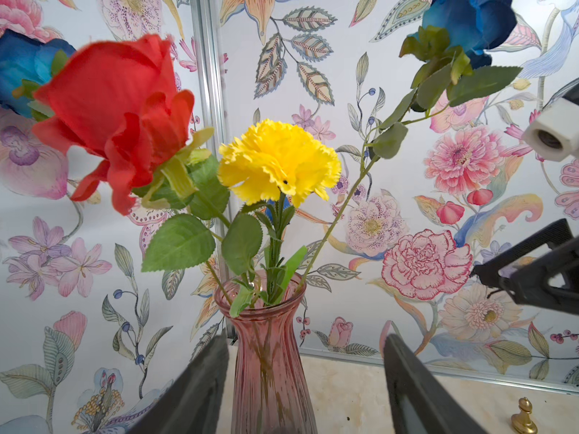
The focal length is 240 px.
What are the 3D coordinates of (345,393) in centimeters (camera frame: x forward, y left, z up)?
(38.7, -9.0, -26.2)

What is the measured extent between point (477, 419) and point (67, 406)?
0.516m

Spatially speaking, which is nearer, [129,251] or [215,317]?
[129,251]

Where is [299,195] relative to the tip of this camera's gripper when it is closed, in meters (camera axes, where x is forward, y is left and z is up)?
(0.039, 0.001, 0.059)

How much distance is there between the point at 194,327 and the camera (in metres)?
0.499

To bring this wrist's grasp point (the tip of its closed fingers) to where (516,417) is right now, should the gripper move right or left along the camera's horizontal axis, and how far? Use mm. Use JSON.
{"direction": "right", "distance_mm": 294}

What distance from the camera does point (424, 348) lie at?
478mm

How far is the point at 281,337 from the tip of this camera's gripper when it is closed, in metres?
0.172

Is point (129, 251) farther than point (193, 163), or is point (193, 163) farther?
point (129, 251)

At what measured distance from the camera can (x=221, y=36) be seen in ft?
1.701

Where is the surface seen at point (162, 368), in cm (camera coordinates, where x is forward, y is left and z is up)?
(42.5, 20.9, -23.5)

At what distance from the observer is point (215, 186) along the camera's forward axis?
0.617ft

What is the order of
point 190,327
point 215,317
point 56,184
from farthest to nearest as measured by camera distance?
1. point 215,317
2. point 190,327
3. point 56,184

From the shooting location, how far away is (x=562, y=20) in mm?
332

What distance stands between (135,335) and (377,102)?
53.9 centimetres

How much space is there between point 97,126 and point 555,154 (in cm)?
28.6

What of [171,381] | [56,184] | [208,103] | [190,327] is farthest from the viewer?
[208,103]

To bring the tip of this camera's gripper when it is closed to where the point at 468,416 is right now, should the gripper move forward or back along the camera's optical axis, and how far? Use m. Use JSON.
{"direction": "back", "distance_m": 0.038}

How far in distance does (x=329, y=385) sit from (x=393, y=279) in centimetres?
21.4

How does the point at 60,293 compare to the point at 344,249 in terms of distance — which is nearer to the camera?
the point at 60,293

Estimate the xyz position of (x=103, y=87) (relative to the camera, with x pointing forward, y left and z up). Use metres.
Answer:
(0.104, 0.075, 0.050)

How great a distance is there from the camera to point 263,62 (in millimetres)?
497

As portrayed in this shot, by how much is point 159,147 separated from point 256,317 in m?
0.165

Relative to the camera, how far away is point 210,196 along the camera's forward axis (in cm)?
18.5

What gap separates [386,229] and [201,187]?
1.263 feet

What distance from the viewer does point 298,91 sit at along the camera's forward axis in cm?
48.4

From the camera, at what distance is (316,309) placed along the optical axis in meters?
0.543
